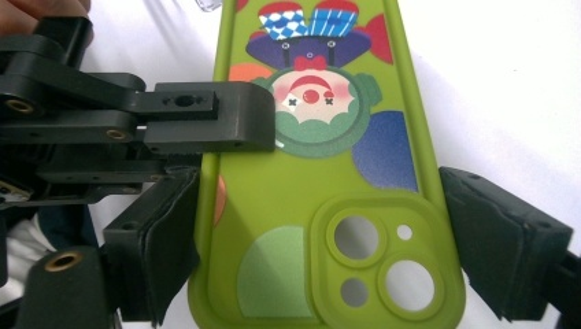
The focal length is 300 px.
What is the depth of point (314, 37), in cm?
11.1
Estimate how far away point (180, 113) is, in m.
0.078
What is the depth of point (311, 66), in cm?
10.4
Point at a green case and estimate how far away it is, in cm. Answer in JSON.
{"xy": [345, 183], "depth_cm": 8.9}
